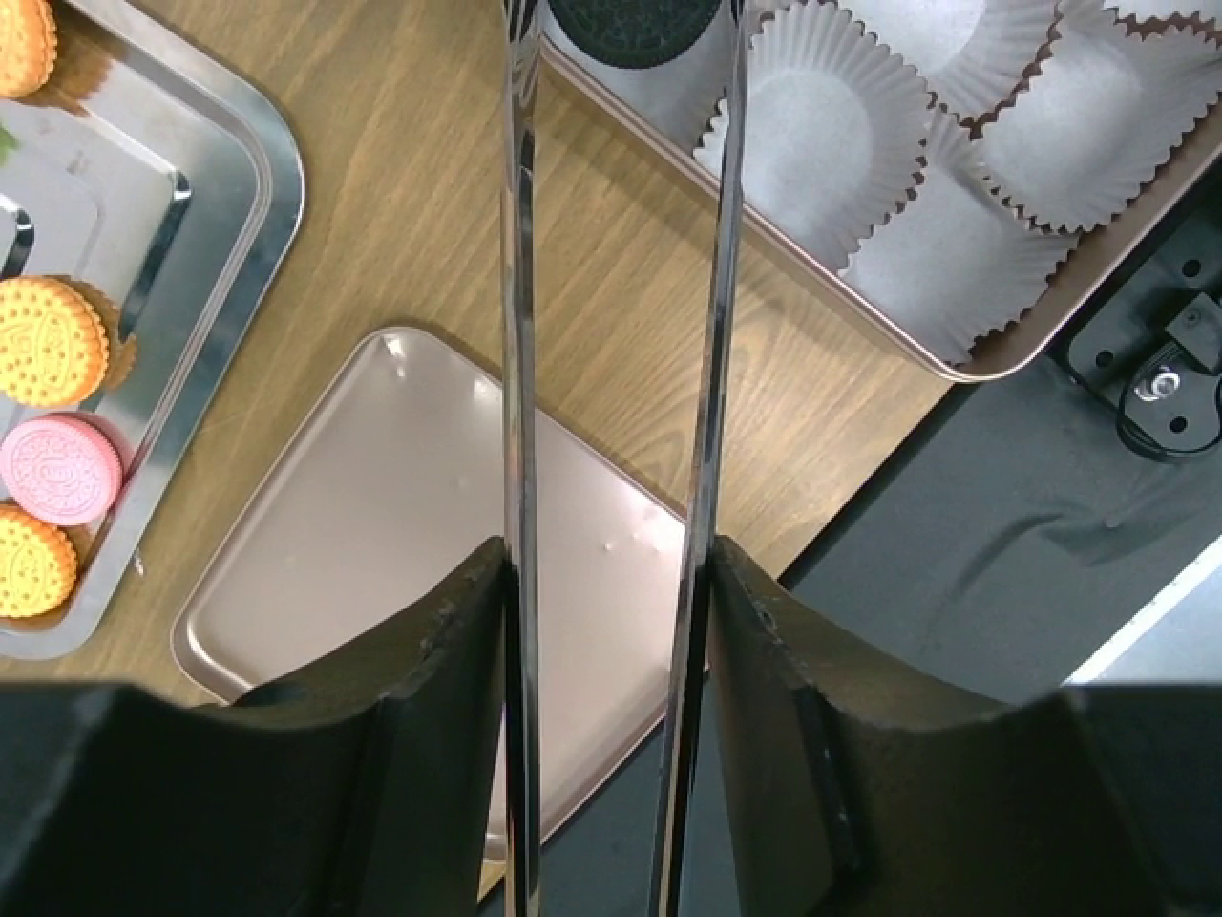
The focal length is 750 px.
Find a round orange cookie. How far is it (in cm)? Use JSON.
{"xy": [52, 335], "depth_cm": 27.1}
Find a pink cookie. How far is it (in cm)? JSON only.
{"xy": [62, 469], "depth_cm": 29.2}
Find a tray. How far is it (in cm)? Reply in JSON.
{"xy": [155, 186], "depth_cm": 26.7}
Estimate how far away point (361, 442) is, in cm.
29.3
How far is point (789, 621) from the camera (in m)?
0.10
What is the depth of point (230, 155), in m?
0.26
